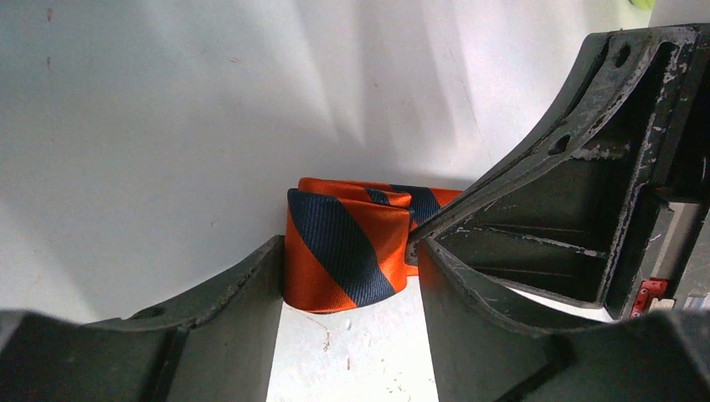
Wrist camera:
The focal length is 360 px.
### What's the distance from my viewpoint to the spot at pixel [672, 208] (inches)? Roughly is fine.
4 in.

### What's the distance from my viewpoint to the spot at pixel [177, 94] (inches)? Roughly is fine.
5 in.

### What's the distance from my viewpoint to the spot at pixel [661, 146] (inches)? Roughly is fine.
4 in.

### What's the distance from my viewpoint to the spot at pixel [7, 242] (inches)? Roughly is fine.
4 in.

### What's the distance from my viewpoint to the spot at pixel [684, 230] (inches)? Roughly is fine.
5 in.

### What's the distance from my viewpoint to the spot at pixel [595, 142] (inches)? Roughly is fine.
5 in.

